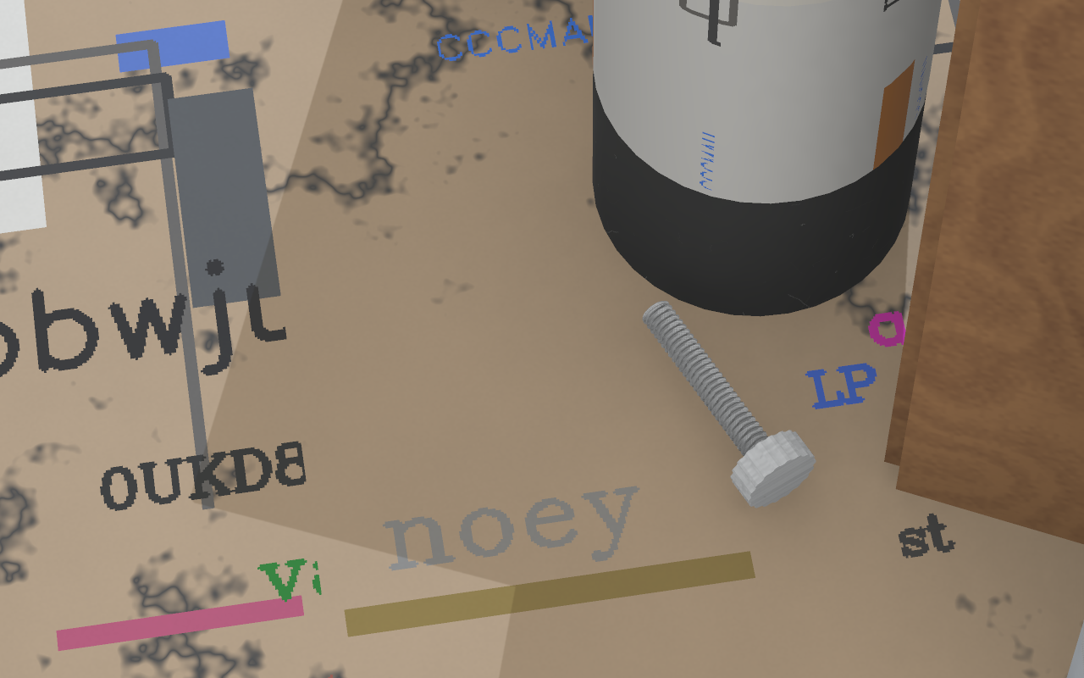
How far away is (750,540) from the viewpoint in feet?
2.044

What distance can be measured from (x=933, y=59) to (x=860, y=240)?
55mm

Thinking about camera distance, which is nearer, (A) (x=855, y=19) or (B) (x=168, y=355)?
(A) (x=855, y=19)

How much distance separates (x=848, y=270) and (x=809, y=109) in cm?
6.2

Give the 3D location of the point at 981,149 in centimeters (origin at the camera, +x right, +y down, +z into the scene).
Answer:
(6.6, -2.8, 52.6)

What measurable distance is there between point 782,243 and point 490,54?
83 millimetres

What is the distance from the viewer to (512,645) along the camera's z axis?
613 mm

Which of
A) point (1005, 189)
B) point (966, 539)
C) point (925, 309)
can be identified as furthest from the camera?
point (966, 539)

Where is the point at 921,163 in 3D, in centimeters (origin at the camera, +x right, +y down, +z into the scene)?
(7.2, -3.3, 66.1)

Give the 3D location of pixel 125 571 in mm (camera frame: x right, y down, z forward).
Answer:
(-74, 41, 621)

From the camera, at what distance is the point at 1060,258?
0.545m

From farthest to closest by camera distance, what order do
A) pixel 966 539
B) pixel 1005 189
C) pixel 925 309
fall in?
pixel 966 539
pixel 925 309
pixel 1005 189

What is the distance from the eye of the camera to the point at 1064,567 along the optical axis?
620 millimetres

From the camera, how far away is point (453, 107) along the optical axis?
66.8 centimetres

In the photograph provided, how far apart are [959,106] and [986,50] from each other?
0.078 ft

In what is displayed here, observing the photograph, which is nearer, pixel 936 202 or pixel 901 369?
pixel 936 202

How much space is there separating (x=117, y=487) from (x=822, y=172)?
13.9 centimetres

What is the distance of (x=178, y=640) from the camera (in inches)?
24.20

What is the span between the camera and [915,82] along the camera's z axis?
1.977 ft

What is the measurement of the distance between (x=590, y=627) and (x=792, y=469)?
45 millimetres

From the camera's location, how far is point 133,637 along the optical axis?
2.017ft

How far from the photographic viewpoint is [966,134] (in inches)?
20.62
